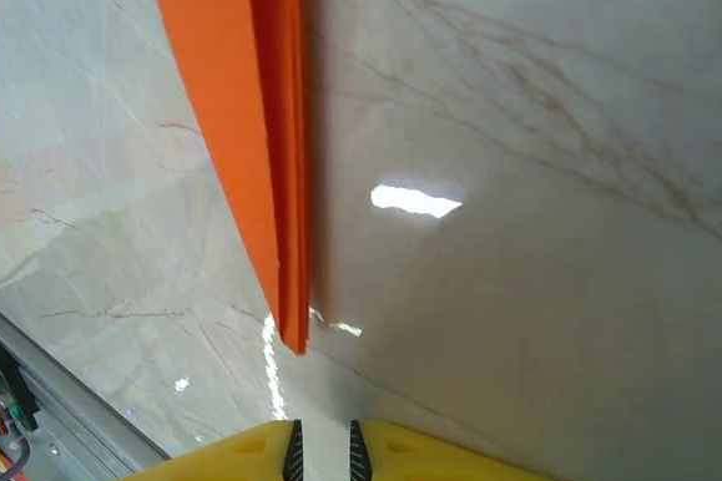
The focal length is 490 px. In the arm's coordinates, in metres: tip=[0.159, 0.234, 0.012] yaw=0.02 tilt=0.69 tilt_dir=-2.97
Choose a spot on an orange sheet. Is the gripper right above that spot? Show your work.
Orange sheet: pixel (233, 11)
Spot straight below the gripper: (346, 423)
Gap right in the picture ≈ -0.010 m
Gap up in the picture ≈ 0.074 m
Picture right, in the arm's axes = (cos(yaw), sin(yaw)) = (cos(0.02), sin(0.02)) = (1.000, 0.020)
Picture up, in the arm's axes = (-sin(yaw), cos(yaw)) = (-0.020, 1.000)
Move = gap right × picture right + gap up × picture up = -0.010 × (1.000, 0.020) + 0.074 × (-0.020, 1.000) = (-0.011, 0.074) m
Goal = tip + move = (0.159, 0.234) + (-0.011, 0.074) = (0.148, 0.308) m
Length of the move = √((-0.011)² + 0.074²) = 0.075 m
Lined up (within 0.02 m)? 0.075 ≥ 0.02, so no
